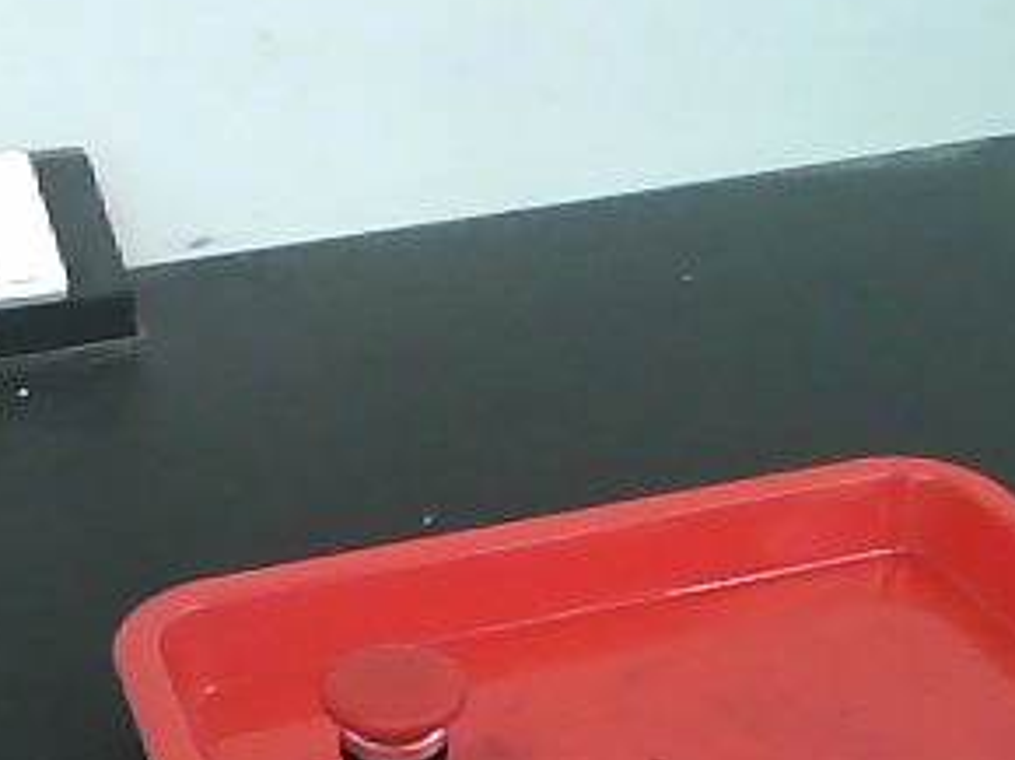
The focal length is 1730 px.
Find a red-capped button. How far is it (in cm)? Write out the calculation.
Pixel: (386, 695)
Edge pixels: (323, 695), (463, 695)
Size in the image = 463 - 323 = 140 px
Real size: about 3.7 cm
Distance = focal length * real size / size in the image = 1730 * 3.7 / 140 = 45.7 cm
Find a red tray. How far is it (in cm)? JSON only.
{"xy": [743, 684], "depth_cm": 59.0}
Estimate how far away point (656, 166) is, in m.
1.023
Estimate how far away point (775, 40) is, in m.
1.014
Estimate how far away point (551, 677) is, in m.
0.593
